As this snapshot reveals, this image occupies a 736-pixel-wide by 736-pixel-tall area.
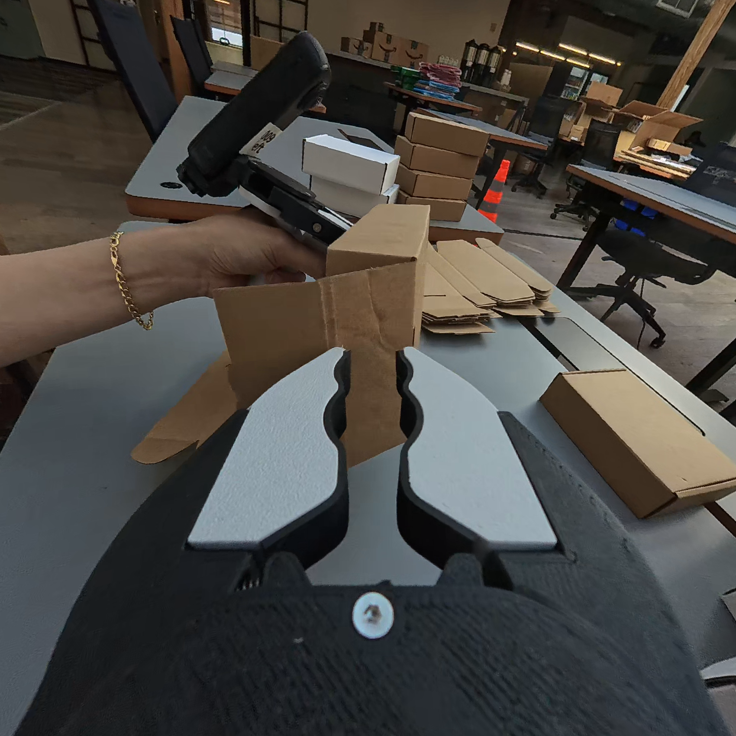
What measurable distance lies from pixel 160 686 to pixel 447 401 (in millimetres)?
79

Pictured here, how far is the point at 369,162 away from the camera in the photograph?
0.609 metres

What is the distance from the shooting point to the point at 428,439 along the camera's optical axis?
0.085 meters

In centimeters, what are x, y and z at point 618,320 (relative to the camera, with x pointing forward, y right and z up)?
(234.3, 170.5, 32.3)

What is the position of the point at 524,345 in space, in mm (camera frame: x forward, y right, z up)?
(501, 229, 33)

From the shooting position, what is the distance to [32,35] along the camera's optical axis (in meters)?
5.131

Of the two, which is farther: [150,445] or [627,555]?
[150,445]

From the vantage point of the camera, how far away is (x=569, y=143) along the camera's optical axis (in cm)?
441.8

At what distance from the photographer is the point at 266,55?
380.8 cm

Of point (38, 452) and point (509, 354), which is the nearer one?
point (38, 452)

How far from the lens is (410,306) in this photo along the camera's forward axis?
158mm

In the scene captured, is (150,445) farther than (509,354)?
No

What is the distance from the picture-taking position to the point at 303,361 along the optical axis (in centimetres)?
15.5

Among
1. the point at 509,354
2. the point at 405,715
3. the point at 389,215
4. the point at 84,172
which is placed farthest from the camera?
the point at 84,172

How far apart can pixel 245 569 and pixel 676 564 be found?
37.6 cm

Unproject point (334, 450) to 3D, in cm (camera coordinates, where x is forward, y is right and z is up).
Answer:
(8.2, -0.8, -1.9)

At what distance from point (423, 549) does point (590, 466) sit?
35.0cm

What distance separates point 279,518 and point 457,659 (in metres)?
0.037

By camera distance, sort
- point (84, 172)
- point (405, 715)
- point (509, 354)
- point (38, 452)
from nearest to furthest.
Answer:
point (405, 715)
point (38, 452)
point (509, 354)
point (84, 172)

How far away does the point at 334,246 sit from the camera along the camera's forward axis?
171mm

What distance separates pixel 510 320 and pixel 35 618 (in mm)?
580

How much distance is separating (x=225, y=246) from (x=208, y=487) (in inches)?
8.79

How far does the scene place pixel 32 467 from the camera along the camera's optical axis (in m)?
0.249
